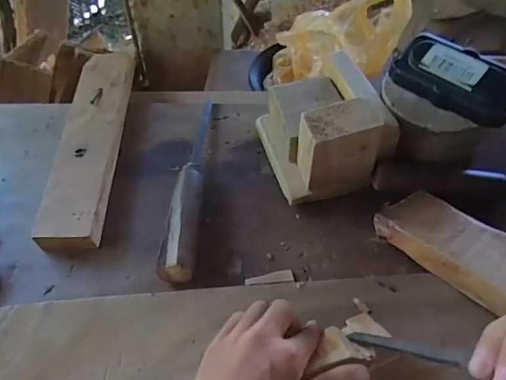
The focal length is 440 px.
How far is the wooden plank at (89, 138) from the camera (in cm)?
49.0
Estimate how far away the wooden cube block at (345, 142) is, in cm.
40.1
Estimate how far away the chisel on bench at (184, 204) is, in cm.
44.2
